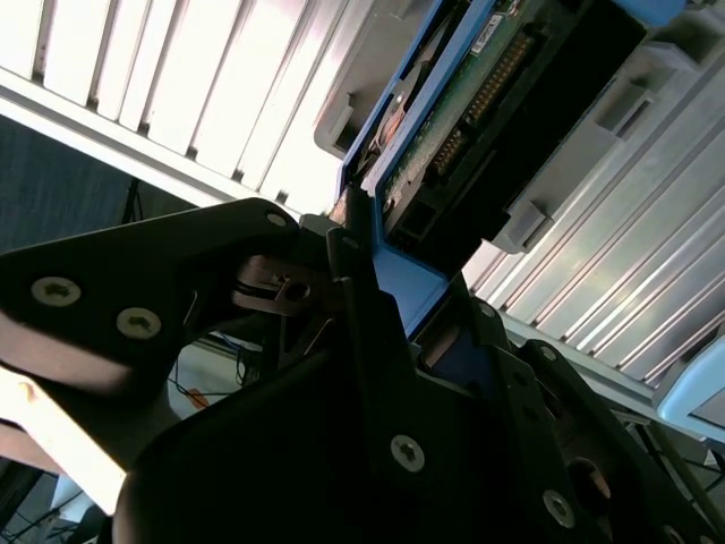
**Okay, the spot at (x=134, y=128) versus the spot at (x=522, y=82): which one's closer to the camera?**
Looking at the spot at (x=134, y=128) and the spot at (x=522, y=82), the camera sits closer to the spot at (x=522, y=82).

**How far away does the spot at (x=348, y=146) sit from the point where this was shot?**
Seen from the camera, the spot at (x=348, y=146) lies at a depth of 32.0 cm.

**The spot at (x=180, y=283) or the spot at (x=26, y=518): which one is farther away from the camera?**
In terms of distance to the camera, between the spot at (x=180, y=283) and the spot at (x=26, y=518) the larger belongs to the spot at (x=26, y=518).

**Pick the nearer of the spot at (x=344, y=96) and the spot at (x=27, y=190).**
Weighing the spot at (x=344, y=96) against the spot at (x=27, y=190) for camera distance, the nearer is the spot at (x=344, y=96).

